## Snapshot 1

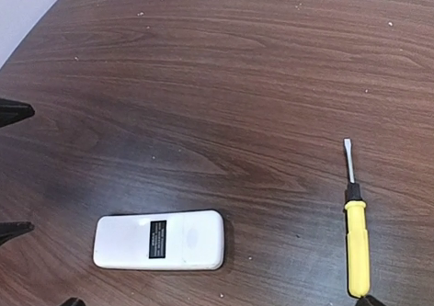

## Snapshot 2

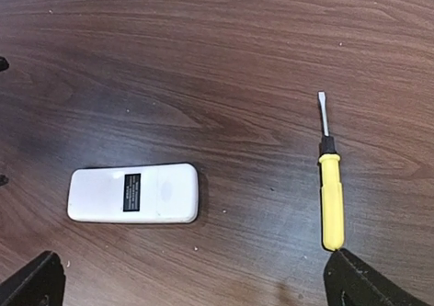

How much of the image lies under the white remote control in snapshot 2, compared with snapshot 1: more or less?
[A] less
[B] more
B

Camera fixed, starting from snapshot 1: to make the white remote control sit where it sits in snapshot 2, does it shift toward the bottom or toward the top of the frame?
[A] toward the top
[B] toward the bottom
A

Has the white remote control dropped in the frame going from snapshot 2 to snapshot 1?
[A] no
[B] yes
B

